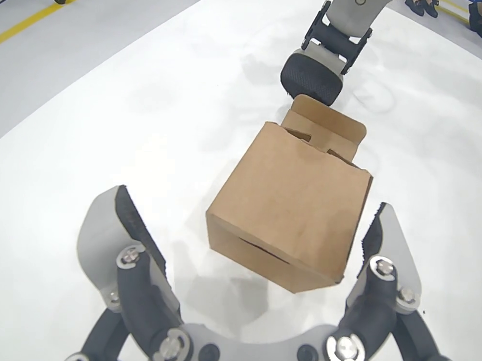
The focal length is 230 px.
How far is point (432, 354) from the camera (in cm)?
6.8
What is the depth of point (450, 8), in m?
2.09
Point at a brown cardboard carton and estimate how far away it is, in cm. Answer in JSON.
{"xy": [285, 215], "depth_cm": 13.0}
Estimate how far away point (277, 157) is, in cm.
14.6
